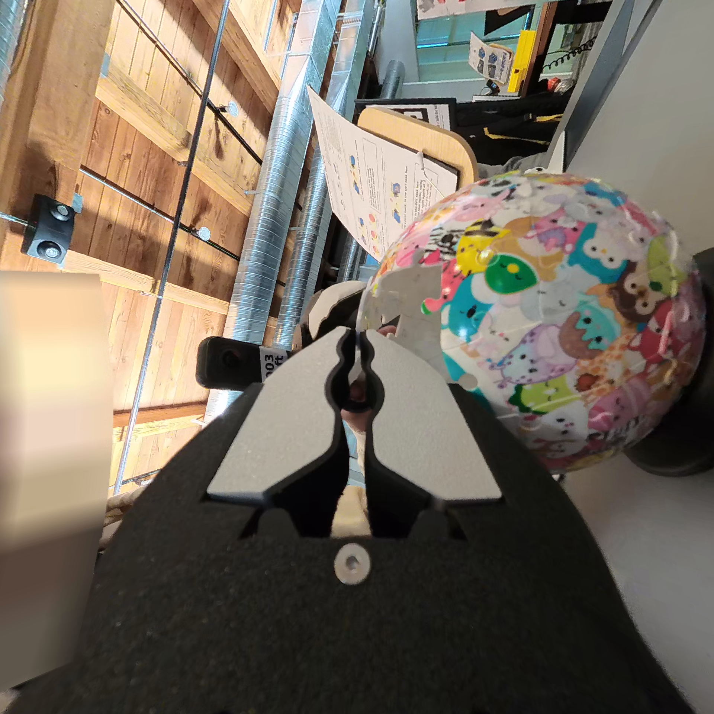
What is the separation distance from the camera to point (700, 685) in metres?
0.086

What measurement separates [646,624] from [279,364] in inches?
10.78

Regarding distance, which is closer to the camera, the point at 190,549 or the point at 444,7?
the point at 190,549

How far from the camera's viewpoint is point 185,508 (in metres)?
0.060

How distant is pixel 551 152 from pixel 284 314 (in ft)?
11.549

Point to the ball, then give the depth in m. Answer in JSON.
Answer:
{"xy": [560, 328], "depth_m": 0.084}

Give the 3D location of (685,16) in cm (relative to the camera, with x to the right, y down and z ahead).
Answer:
(19.8, -20.4, 18.0)

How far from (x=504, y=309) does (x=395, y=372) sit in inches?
1.48

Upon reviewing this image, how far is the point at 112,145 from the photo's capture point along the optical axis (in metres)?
2.240

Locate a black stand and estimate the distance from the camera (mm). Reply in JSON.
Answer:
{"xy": [681, 437], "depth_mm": 104}

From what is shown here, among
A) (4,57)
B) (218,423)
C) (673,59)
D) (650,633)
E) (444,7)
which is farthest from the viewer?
(4,57)

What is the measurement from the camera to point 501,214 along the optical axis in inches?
3.75

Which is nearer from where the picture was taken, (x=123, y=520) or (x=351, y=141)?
(x=123, y=520)

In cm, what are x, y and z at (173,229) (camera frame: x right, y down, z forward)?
(-144.4, -100.2, 235.7)

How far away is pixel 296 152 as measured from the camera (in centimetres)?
323.7

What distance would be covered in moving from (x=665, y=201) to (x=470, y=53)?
3.839m

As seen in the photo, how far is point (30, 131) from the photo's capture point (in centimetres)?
145.5

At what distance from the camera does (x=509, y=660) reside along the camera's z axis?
0.131ft

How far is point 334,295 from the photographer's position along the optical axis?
199 mm
